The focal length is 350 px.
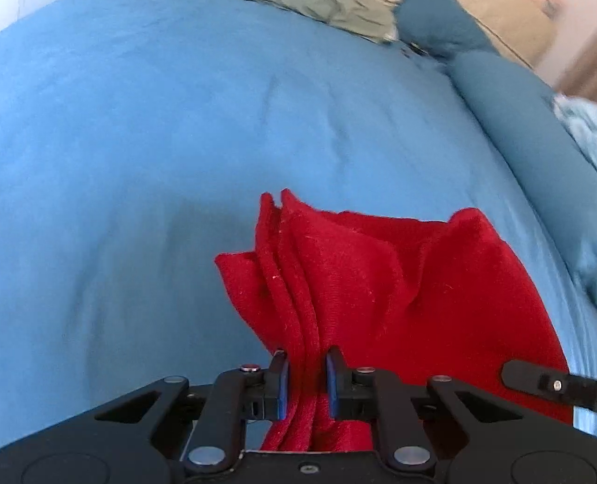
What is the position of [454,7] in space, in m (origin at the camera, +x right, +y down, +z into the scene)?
(0.630, -1.003, 1.078)

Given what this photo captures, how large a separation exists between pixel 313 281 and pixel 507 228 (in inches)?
19.94

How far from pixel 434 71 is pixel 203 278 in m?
1.084

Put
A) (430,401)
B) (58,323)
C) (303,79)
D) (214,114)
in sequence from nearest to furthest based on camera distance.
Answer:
(430,401)
(58,323)
(214,114)
(303,79)

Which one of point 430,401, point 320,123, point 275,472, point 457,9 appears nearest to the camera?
point 275,472

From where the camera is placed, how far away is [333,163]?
42.6cm

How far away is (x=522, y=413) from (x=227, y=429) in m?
0.073

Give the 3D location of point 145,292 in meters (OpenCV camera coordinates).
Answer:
(-0.116, 0.036, 0.239)

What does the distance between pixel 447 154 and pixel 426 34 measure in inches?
35.01

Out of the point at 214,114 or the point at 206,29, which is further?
the point at 206,29

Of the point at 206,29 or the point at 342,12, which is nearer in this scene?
the point at 206,29

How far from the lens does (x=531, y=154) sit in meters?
0.647

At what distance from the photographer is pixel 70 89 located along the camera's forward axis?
341 mm

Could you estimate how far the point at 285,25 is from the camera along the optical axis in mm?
757

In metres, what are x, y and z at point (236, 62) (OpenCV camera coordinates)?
(-0.105, -0.306, 0.520)

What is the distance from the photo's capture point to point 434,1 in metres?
1.073

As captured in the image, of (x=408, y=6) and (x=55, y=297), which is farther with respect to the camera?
(x=408, y=6)

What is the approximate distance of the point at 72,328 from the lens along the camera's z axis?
7.89 inches

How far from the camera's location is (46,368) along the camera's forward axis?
17.5 cm

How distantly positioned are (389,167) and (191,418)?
0.449 m

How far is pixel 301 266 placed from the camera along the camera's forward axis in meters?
0.162

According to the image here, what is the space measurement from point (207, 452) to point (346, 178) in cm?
38.6

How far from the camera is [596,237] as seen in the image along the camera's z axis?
487mm
